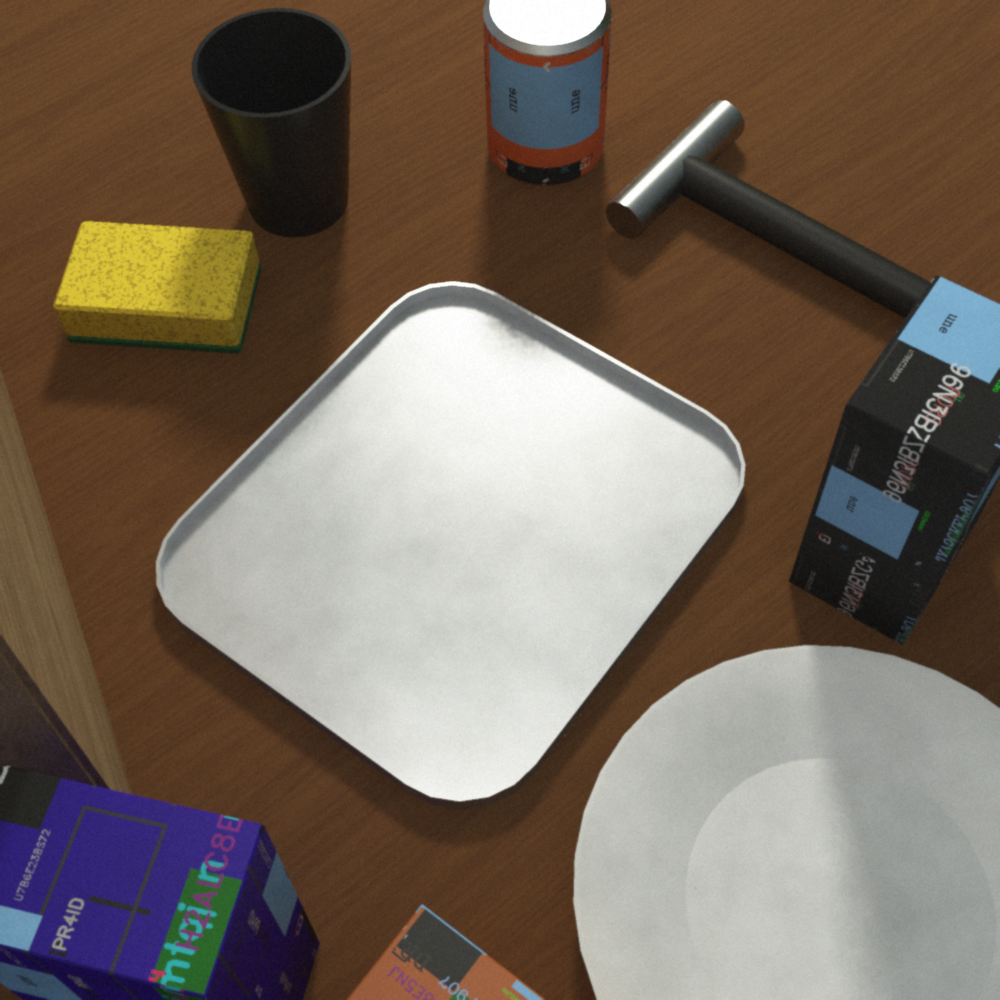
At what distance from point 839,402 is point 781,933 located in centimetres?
30.3

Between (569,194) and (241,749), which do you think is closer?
(241,749)

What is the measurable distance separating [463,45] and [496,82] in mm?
142

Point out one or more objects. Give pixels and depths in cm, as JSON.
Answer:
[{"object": "sponge", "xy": [159, 287], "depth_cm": 80.5}, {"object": "box", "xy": [909, 465], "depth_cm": 60.6}]

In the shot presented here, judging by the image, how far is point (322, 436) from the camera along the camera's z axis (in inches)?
30.92

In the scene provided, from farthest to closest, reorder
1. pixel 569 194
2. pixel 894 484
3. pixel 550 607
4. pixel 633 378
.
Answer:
pixel 569 194, pixel 633 378, pixel 550 607, pixel 894 484

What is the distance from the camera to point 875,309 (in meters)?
0.830

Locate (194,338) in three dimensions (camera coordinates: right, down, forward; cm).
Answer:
(-17.5, -9.2, 81.1)

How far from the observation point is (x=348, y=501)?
0.763m

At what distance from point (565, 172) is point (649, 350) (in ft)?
0.450

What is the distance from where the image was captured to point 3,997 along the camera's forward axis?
63.1cm

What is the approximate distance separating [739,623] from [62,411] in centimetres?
39.4

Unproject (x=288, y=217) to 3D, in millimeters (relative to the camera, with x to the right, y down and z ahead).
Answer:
(-127, -169, 849)

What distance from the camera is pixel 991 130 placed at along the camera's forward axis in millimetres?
906

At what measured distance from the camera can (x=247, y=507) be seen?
76.2cm

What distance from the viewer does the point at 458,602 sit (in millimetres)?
729

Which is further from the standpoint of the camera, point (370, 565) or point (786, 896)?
point (370, 565)

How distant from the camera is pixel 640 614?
0.723 m
